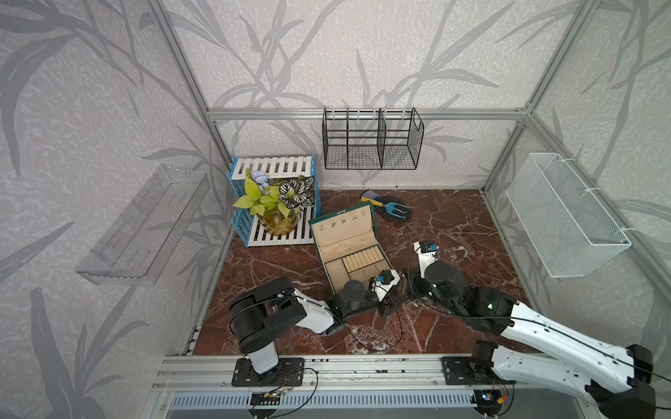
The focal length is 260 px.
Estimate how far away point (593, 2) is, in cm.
69.8
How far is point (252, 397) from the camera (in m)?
0.718
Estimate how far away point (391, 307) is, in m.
0.714
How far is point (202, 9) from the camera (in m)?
0.734
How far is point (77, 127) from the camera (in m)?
0.532
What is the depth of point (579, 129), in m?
0.775
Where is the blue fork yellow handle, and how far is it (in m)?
(390, 208), 1.120 m
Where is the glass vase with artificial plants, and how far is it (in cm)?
(276, 203), 84.9 cm
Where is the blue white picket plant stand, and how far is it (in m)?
(275, 200), 0.851 m
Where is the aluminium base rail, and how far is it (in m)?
(333, 387), 0.734 m
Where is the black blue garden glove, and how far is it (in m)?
(368, 194), 1.198 m
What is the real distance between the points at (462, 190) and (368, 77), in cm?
71.4
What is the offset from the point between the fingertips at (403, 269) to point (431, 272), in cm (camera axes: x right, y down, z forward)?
2.3, -3.9, -18.9
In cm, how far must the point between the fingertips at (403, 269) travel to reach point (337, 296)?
20.9
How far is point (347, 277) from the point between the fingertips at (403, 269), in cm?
23.0
